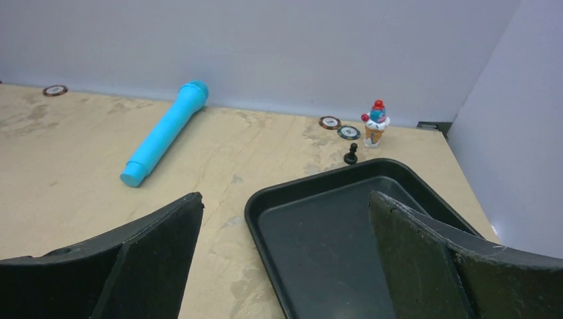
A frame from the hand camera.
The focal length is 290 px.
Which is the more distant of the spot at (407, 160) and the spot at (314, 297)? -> the spot at (407, 160)
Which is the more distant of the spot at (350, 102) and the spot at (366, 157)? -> the spot at (350, 102)
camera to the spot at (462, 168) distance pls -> roughly 49.5 cm
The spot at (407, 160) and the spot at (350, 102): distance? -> roughly 15.7 cm
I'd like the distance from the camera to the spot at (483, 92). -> roughly 46.6 cm
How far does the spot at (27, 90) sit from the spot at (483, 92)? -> roughly 81.0 cm
